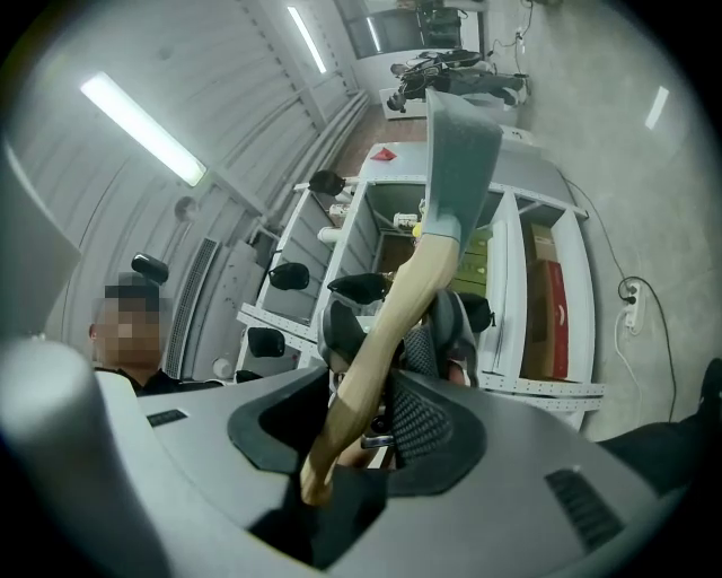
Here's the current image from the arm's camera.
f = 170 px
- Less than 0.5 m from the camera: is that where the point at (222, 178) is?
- No
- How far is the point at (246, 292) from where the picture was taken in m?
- About 1.49 m.
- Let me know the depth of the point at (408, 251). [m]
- Roughly 1.42 m from the viewpoint.
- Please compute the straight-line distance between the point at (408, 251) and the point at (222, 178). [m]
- My estimate is 1.81 m.
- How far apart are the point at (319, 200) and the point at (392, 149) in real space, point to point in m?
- About 0.69 m, straight-line.
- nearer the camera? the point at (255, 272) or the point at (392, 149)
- The point at (392, 149), I think.
